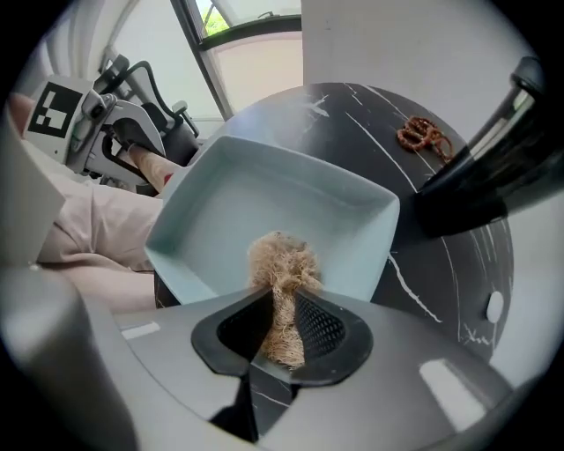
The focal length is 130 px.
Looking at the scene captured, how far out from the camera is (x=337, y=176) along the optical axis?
0.387 feet

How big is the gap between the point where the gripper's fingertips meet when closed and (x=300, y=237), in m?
0.048

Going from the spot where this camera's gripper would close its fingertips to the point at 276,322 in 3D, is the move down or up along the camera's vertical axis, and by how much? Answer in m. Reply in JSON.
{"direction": "down", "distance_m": 0.036}

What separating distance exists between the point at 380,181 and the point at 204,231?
0.212m

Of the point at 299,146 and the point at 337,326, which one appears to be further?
the point at 299,146

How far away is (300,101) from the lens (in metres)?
0.201

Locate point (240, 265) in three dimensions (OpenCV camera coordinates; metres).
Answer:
(-0.042, 0.041, 0.121)

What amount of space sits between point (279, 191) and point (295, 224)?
0.040 m

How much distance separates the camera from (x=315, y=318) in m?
0.076

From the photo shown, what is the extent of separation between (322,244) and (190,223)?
150 millimetres

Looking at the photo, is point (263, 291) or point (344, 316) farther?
point (263, 291)

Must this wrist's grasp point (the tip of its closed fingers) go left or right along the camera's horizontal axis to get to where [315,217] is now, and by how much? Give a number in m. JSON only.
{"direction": "right", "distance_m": 0.039}

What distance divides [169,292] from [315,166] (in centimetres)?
22.0

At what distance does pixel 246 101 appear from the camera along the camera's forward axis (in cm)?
96.8

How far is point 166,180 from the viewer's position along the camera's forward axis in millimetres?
121

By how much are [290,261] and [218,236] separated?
0.079 metres

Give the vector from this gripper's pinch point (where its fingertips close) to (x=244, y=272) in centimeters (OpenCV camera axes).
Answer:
(-3.0, -0.6, 1.2)

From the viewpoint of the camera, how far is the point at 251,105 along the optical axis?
215 millimetres

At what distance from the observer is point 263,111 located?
0.656ft

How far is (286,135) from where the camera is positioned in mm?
171

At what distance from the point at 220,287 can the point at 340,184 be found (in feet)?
0.507

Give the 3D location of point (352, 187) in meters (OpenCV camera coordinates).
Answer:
(0.065, -0.034, 0.117)

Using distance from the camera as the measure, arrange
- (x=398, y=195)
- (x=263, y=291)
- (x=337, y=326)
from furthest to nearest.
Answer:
(x=398, y=195) > (x=263, y=291) > (x=337, y=326)

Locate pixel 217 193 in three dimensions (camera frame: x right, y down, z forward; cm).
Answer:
(-8.0, -3.5, 14.7)

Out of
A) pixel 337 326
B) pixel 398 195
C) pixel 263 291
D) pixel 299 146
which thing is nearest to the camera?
pixel 337 326

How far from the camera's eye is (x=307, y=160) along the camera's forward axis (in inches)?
4.81

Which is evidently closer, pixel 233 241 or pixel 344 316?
pixel 344 316
